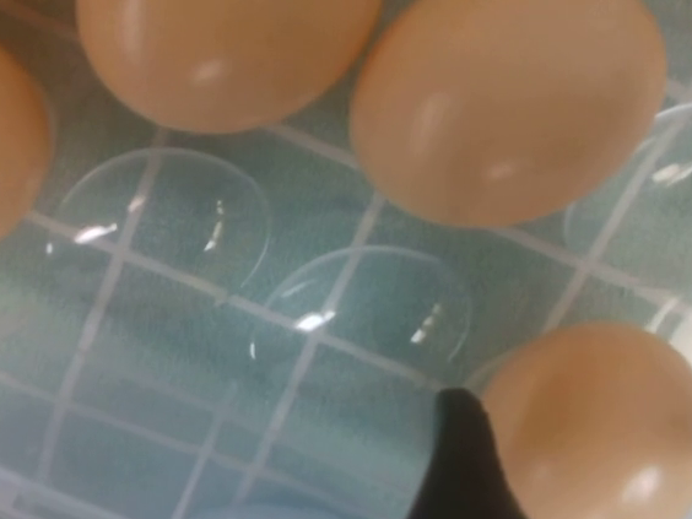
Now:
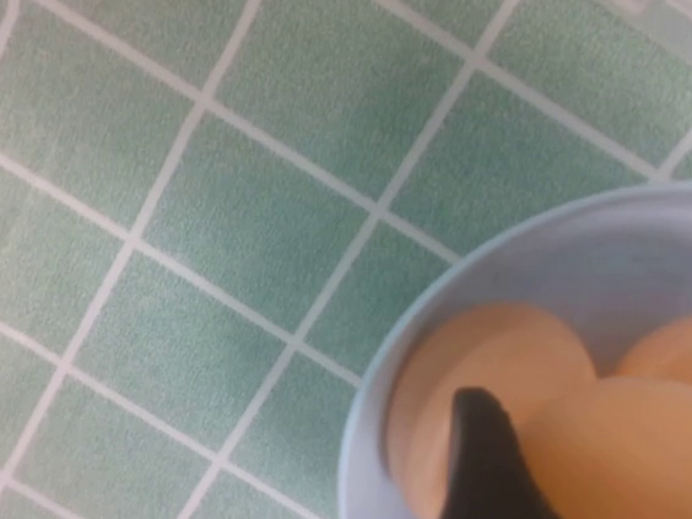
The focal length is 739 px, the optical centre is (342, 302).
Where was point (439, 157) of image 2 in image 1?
[67, 479]
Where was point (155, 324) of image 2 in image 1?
out of view
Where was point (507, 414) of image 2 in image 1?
on the gripper
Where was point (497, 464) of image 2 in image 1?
on the gripper
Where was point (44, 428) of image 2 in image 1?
out of view
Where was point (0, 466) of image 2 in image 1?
out of view
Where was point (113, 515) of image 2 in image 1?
out of view
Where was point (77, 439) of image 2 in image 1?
out of view
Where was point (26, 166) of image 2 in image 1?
out of view
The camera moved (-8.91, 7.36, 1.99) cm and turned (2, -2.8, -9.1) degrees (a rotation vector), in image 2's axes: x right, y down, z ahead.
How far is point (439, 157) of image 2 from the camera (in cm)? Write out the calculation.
Same point in image 1: (67, 479)
Lens distortion: small
With the camera's turn undone = (67, 479) rotated by (-2, 2.8, 9.1) degrees = (79, 460)
Shift in x = 79 − 439 = -360 px
Pixels from centre = 79 − 342 = -263 px
Depth = (focal length × move right − pixels from centre × move ahead) ÷ shift = (739 × (-8.91) − (-263) × 1.99) ÷ (-360) = (-6584.49 − (-523.37)) ÷ (-360) = -6061.12 ÷ (-360) = 16.8 cm
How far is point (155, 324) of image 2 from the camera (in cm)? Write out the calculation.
Same point in image 1: out of view, so can't triangulate
Depth ≈ 19.1 cm
